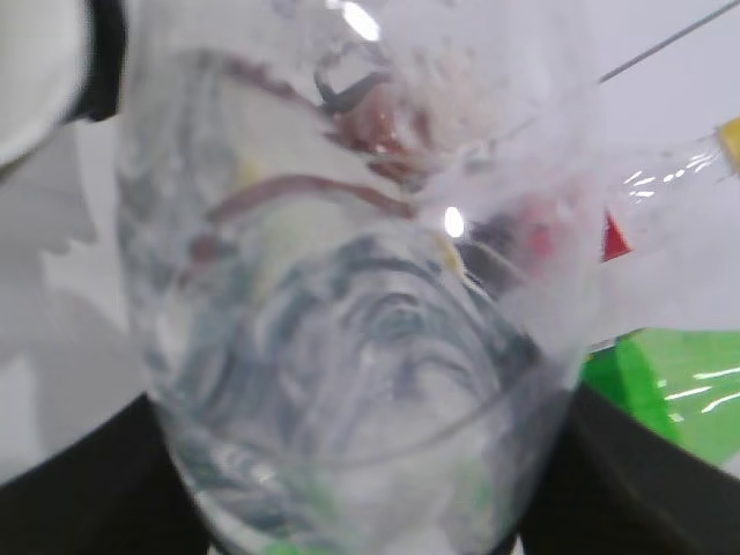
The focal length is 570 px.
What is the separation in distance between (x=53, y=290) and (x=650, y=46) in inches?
17.23

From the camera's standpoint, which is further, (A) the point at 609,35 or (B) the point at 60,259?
(A) the point at 609,35

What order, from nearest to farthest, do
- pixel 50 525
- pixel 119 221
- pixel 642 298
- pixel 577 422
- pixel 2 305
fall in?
pixel 50 525, pixel 577 422, pixel 2 305, pixel 119 221, pixel 642 298

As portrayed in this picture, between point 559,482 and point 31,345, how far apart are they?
18.4 cm

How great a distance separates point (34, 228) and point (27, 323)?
0.130ft

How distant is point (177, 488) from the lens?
8.8 centimetres

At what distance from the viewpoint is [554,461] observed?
0.279ft

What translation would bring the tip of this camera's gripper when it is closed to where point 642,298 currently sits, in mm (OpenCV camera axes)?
(197, 5, 293)

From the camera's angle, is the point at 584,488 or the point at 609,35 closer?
the point at 584,488

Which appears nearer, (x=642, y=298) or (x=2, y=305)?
(x=2, y=305)

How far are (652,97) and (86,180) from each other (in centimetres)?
40.2

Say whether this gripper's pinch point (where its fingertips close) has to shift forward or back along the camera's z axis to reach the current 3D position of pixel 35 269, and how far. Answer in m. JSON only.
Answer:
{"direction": "forward", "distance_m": 0.089}

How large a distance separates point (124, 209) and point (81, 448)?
7.57 inches

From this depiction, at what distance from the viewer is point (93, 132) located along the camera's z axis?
260mm

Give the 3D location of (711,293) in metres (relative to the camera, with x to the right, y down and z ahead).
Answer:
(0.251, 0.027, 0.424)

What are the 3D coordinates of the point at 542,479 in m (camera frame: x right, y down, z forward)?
(0.027, 0.035, 0.091)

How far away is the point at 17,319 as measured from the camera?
0.198 meters

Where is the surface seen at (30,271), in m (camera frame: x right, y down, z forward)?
(-0.125, 0.005, 0.209)

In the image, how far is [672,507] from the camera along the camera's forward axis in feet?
0.201

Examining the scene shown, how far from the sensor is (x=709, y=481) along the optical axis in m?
0.067

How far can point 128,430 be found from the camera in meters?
0.082

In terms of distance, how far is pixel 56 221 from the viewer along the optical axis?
22.6 centimetres

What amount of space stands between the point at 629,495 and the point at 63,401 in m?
0.190

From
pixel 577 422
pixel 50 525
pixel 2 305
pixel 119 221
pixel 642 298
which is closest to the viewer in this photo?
pixel 50 525

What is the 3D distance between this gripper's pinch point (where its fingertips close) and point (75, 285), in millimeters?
150

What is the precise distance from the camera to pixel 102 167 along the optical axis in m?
0.255

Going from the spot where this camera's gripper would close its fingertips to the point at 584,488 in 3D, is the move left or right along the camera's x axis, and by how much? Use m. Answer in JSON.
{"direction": "right", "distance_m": 0.029}
